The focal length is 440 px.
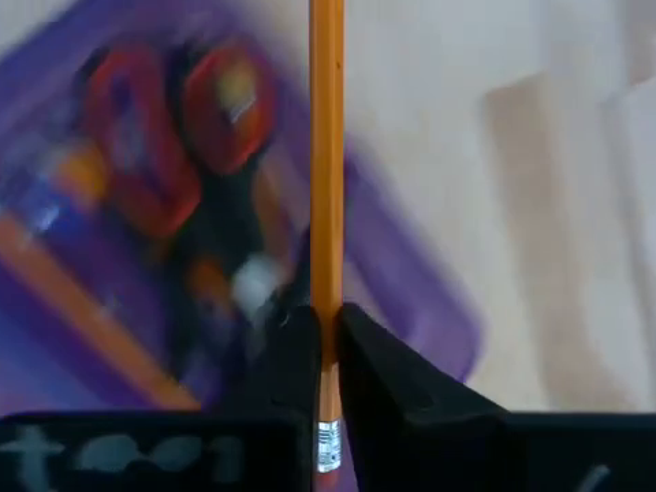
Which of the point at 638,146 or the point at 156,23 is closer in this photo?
the point at 156,23

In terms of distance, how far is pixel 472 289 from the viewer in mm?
258

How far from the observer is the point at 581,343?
0.975 ft

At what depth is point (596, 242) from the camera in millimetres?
293

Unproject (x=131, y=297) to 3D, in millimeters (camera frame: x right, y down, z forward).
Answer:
(-84, 22, 182)

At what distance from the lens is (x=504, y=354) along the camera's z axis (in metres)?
0.27

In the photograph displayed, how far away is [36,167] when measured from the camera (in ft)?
0.54

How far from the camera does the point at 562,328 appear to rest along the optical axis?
0.29m

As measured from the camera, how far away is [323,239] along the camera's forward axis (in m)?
0.10

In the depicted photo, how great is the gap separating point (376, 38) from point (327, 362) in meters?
0.18

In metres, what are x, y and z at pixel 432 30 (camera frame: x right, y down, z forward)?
(0.053, -0.111, 0.232)

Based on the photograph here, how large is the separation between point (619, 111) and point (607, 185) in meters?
0.05

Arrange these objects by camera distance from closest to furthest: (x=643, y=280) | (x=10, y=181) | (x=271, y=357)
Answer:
(x=271, y=357) → (x=10, y=181) → (x=643, y=280)

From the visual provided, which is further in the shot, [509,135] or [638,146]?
[638,146]

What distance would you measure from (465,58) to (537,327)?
164 millimetres

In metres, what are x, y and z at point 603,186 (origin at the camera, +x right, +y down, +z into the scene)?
(0.172, -0.037, 0.291)

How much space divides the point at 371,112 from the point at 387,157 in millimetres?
24

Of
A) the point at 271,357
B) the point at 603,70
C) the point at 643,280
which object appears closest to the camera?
the point at 271,357

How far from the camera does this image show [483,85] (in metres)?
0.25

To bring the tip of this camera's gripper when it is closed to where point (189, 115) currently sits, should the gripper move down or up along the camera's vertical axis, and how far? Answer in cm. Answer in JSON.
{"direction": "up", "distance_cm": 7.2}

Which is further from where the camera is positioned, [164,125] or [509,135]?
[509,135]

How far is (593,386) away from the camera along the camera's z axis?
0.31 meters

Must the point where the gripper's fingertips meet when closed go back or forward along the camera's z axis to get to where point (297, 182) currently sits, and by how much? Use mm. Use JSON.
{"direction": "forward", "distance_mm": 87}

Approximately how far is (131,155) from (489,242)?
0.20m

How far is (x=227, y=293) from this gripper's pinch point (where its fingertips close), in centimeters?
9.2

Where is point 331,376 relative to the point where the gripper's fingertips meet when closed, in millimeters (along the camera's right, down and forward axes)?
(0, 7, -17)

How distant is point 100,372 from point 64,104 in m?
0.11
